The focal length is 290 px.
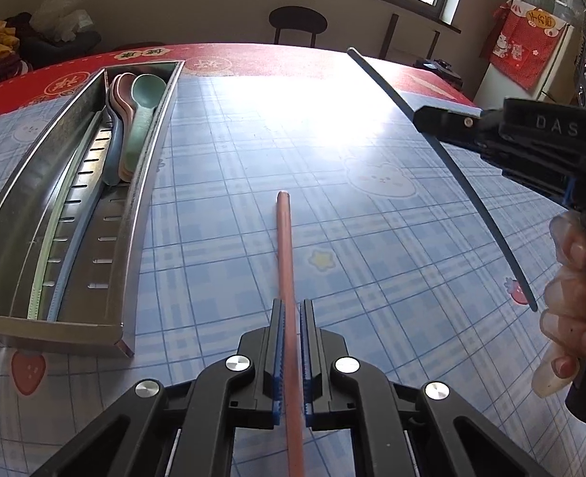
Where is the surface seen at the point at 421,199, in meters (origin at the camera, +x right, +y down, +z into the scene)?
(0.107, -0.032, 0.228)

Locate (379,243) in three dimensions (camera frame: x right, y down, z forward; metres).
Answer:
(0.055, 0.004, 0.184)

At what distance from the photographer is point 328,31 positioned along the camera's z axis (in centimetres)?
110.8

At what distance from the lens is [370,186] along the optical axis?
0.224 meters

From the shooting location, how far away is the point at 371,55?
1.271m

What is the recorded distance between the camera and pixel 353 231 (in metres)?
0.188

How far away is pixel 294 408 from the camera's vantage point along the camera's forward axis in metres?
0.107

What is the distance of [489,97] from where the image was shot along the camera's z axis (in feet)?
4.573

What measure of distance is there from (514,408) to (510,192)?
268mm

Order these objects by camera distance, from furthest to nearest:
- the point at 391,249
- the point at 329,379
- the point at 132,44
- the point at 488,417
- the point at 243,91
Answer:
the point at 132,44
the point at 243,91
the point at 391,249
the point at 488,417
the point at 329,379

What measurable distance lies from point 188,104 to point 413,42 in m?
1.565

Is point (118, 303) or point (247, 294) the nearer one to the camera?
point (118, 303)

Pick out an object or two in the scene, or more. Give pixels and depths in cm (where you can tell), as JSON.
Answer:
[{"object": "black stool", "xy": [298, 21], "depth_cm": 96.5}, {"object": "blue checked cloth", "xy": [245, 152], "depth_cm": 22.3}, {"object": "fridge", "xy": [497, 85], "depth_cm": 130.7}, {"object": "long metal utensil tray", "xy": [39, 329]}, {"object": "pink chopstick", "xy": [285, 248], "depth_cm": 16.2}]

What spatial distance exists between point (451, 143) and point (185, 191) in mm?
169

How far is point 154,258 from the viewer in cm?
14.6

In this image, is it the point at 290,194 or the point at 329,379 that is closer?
the point at 329,379

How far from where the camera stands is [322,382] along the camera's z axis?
76 mm

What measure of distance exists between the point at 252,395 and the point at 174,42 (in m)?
1.273
